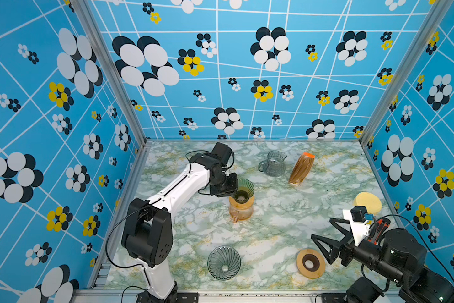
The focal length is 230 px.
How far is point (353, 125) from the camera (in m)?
1.194
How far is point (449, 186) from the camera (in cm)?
76.5
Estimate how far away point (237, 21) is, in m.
0.830
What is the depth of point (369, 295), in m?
0.646
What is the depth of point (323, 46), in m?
0.906
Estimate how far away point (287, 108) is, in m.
1.121
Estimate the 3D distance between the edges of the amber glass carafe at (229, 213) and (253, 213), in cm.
9.8
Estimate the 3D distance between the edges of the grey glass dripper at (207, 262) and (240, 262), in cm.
11.1
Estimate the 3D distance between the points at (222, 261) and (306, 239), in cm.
33.4
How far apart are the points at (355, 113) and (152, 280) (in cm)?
110.4
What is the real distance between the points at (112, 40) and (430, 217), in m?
1.353
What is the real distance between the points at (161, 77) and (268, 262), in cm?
86.4
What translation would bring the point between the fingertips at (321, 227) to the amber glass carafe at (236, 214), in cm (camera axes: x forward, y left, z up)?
30.5, 24.3, -3.5
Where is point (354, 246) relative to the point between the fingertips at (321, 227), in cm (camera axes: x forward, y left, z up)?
-8.8, -4.8, -2.1
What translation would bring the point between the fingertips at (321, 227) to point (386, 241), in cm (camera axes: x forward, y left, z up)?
-17.2, -7.2, 2.1
